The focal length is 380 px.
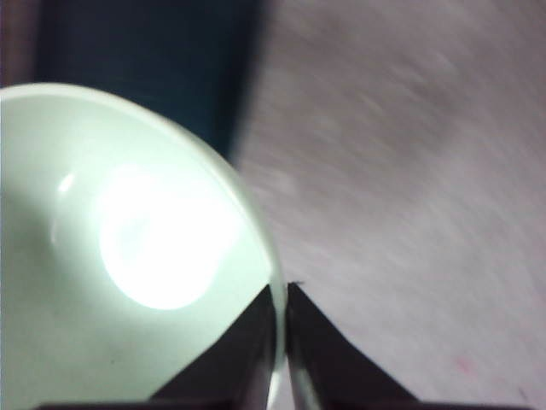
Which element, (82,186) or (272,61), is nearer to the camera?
(82,186)

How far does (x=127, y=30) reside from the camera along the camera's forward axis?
25.4 centimetres

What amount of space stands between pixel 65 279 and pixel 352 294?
0.167 meters

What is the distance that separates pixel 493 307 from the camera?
9.23 inches

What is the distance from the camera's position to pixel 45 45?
26.8 centimetres

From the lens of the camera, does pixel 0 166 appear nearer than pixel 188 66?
Yes

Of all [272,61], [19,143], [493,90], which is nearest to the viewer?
[19,143]

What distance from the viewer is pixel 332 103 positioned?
0.236m

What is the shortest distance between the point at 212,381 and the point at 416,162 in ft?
0.632

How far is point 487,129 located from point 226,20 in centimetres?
16.7

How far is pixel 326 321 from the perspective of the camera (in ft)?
0.321

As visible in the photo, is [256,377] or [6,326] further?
[6,326]

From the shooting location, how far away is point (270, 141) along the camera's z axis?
0.249 meters

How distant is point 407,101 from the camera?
226mm

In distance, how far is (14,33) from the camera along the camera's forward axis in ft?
0.908

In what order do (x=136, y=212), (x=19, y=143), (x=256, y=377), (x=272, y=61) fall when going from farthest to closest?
(x=272, y=61) > (x=136, y=212) > (x=19, y=143) > (x=256, y=377)

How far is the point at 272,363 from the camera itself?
0.344 feet

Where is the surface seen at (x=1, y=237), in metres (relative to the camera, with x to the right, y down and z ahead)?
(-0.107, 0.013, 0.148)

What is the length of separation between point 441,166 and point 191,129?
0.159m

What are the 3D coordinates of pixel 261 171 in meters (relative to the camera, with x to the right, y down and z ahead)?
(-0.012, -0.022, 0.254)

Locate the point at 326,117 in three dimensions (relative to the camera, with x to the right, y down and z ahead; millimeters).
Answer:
(28, -53, 238)

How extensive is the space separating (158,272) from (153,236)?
1.6 centimetres

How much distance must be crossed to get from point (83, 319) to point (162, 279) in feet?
0.118
